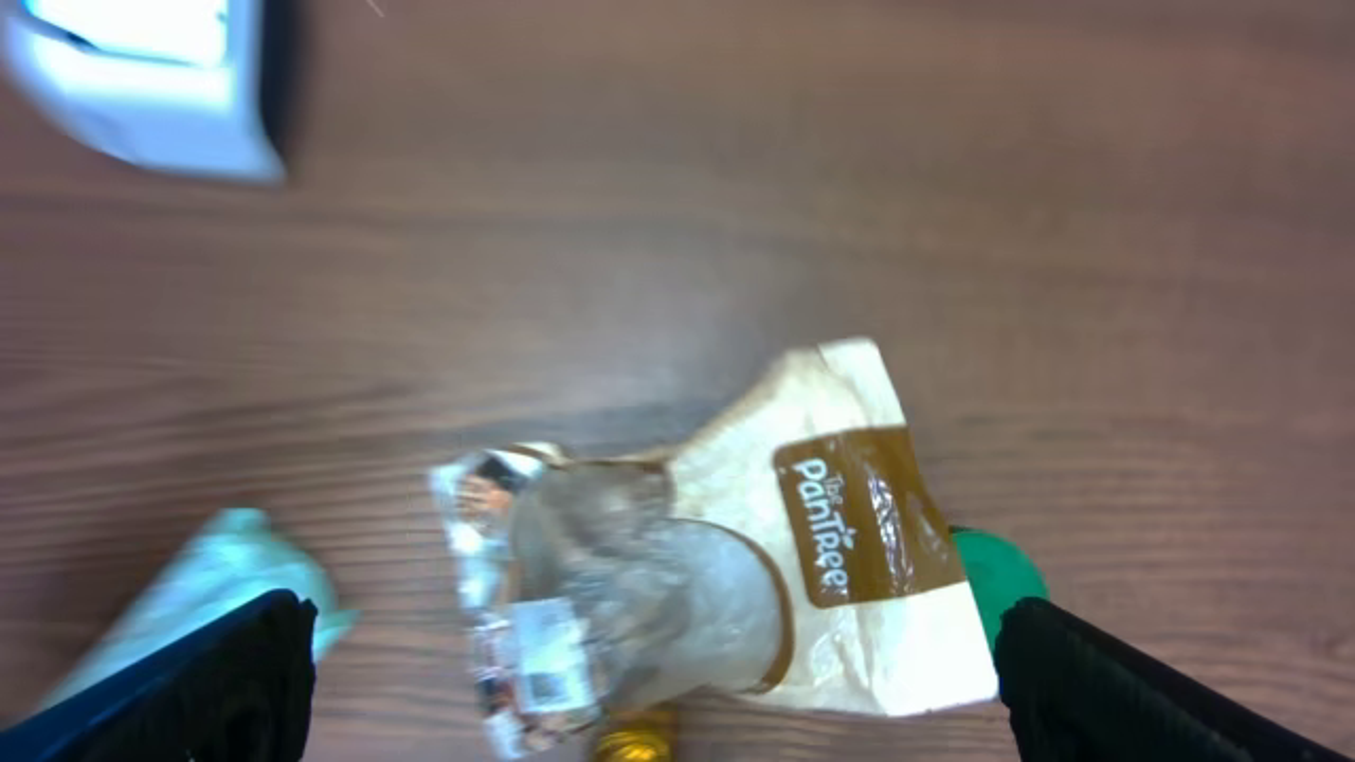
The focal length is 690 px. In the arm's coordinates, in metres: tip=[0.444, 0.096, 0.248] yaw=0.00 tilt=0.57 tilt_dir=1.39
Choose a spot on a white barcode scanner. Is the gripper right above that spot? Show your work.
White barcode scanner: at (157, 75)
Going straight down, the gripper lands at: (619, 521)
Offset right in the image ≈ -0.205 m
Offset up in the image ≈ 0.191 m
Image right, in the arm's axes = (cos(yaw), sin(yaw)) = (cos(0.00), sin(0.00)) = (1.000, 0.000)
Image up, in the arm's axes = (-sin(yaw), cos(yaw)) = (0.000, 1.000)
Move = offset right × image right + offset up × image up = -0.205 × (1.000, 0.000) + 0.191 × (0.000, 1.000) = (-0.205, 0.191) m
Goal = tip + move = (0.444, 0.096) + (-0.205, 0.191) = (0.239, 0.287) m
Length of the move = √((-0.205)² + 0.191²) = 0.280 m
Lined up (within 0.02 m)? 0.280 ≥ 0.02, so no
